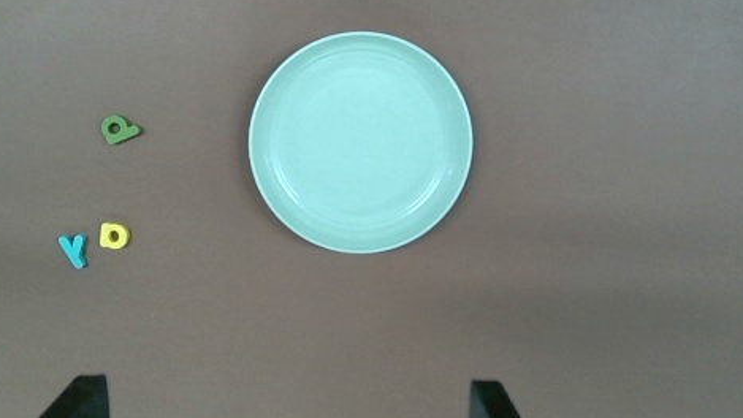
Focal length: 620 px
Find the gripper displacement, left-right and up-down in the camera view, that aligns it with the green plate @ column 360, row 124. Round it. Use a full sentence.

In the plane normal to the approach direction, the tool must move to align with the green plate by 1 in right and 2 in up.

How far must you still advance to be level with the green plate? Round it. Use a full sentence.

The axial distance from the jaws to the green plate is 16 in.

